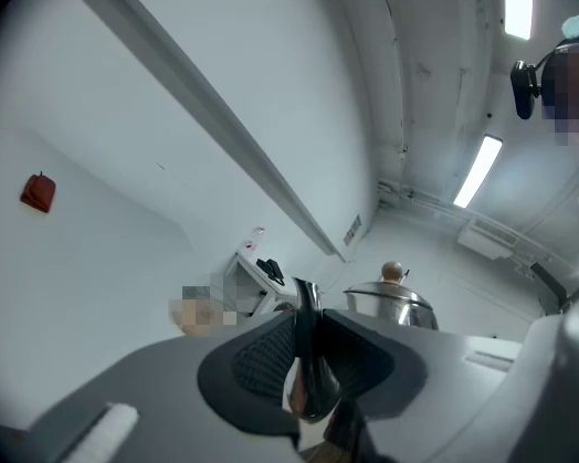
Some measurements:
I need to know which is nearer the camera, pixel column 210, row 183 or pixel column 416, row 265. Pixel column 210, row 183.
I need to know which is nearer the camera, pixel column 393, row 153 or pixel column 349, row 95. Pixel column 349, row 95.
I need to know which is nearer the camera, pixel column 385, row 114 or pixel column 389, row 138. Pixel column 385, row 114.
